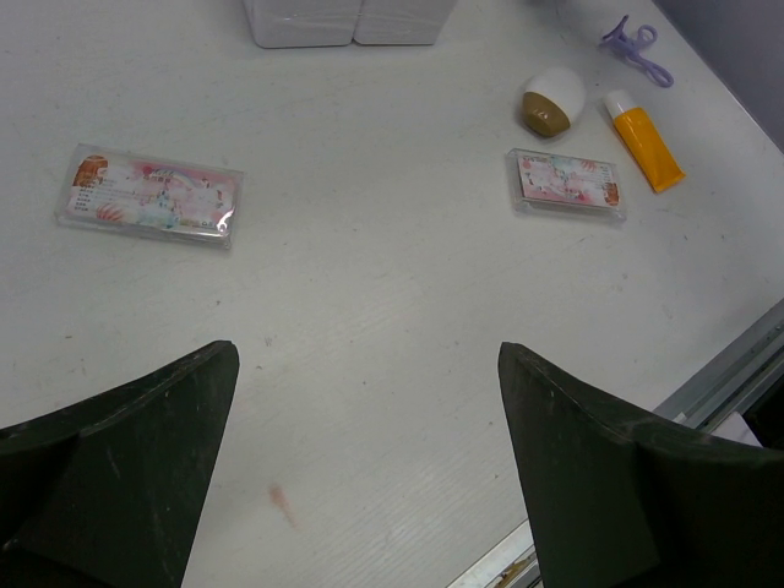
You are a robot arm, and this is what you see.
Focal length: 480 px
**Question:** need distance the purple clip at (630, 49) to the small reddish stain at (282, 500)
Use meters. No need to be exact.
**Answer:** The segment joining the purple clip at (630, 49) and the small reddish stain at (282, 500) has a length of 0.60m.

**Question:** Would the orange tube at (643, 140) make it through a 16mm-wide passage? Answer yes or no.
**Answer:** no

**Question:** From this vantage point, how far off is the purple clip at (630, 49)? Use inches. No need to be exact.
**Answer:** The z-distance from the camera to the purple clip at (630, 49) is 22in.

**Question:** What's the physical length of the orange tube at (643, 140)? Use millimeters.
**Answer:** Measured along its longest side, the orange tube at (643, 140) is about 116mm.

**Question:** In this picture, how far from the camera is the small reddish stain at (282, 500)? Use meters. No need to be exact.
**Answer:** The z-distance from the camera to the small reddish stain at (282, 500) is 0.31m.

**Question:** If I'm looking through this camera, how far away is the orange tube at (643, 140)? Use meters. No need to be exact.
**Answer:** Along the camera's viewing axis, the orange tube at (643, 140) is 0.50m out.

